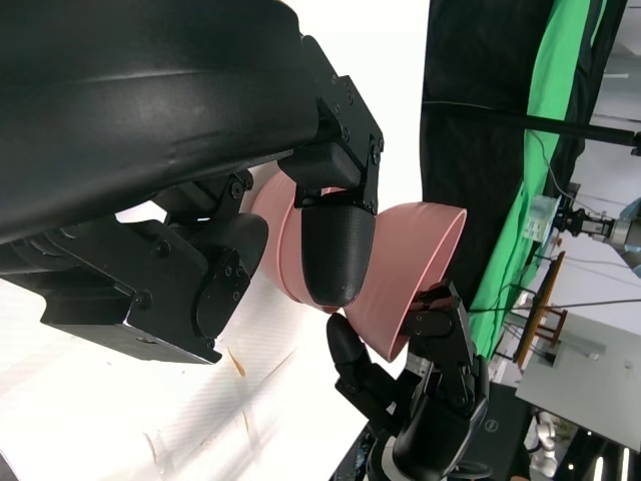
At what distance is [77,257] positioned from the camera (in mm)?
70

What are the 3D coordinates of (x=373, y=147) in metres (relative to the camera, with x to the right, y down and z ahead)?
(0.015, -0.030, 0.127)

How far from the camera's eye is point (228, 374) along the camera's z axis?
36.8 cm

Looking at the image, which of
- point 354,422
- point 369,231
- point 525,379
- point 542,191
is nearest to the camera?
point 369,231

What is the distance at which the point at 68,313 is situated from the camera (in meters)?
0.09

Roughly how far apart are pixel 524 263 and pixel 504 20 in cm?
72.1

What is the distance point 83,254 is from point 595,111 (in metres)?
2.07

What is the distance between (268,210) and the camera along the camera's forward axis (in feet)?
0.94

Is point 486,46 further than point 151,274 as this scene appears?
Yes

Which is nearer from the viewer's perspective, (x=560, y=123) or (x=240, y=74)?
(x=240, y=74)

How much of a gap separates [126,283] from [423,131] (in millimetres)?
920

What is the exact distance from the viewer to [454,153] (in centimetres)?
91.1

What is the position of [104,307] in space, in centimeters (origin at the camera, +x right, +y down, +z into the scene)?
(-4.6, 1.4, 8.2)

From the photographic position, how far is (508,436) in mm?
1406

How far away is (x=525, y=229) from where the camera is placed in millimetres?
1015

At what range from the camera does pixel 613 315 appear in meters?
1.94

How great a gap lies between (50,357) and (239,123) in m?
0.22
